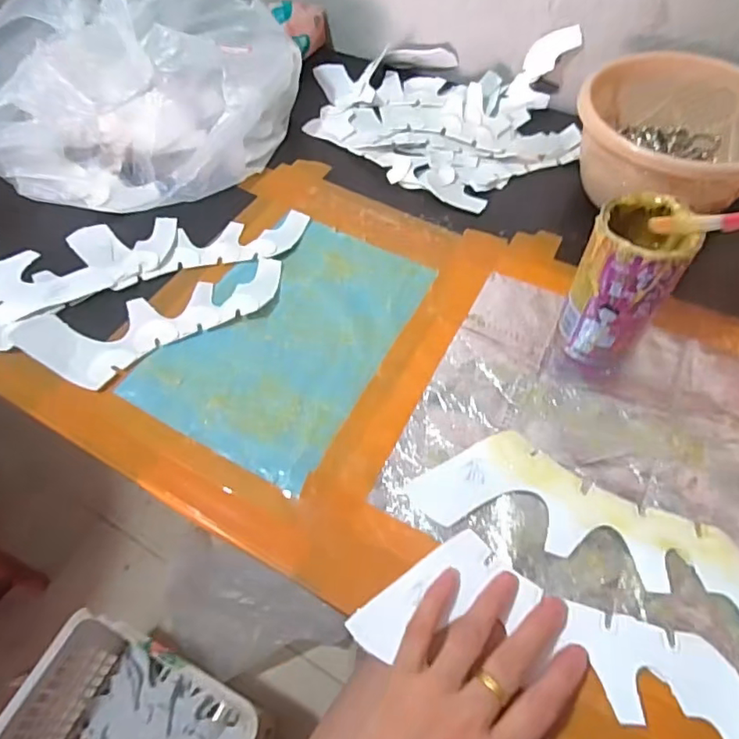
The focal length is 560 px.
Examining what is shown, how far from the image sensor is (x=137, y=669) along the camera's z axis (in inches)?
35.77

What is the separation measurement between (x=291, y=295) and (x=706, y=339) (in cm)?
34.5

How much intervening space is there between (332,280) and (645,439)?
0.274 metres

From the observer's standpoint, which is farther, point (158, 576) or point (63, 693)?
point (158, 576)

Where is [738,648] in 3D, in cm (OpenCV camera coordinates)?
(21.6, 16.3, 34.6)

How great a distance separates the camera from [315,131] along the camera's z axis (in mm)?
608

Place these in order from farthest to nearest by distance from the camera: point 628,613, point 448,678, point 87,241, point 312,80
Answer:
point 312,80, point 87,241, point 628,613, point 448,678

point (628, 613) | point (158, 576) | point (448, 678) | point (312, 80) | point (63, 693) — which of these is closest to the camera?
point (448, 678)

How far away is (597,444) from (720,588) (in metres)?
0.109

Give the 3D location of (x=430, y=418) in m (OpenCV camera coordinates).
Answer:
(0.044, 0.035, 0.421)

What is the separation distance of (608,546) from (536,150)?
1.331 ft

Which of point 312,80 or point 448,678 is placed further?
point 312,80

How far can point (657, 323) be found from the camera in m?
0.474

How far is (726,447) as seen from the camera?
40.9 cm

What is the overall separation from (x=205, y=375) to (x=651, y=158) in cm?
40.6

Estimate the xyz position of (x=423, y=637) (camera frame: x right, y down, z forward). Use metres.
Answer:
(0.031, 0.154, 0.336)

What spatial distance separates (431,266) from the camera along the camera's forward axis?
0.503 meters

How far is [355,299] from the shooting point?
47.7 centimetres

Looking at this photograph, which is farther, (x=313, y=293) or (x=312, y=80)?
(x=312, y=80)

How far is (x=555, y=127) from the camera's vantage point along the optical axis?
61.2 cm

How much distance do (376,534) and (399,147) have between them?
0.400 metres

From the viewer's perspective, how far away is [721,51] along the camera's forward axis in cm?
53.0

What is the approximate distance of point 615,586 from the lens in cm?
36.4
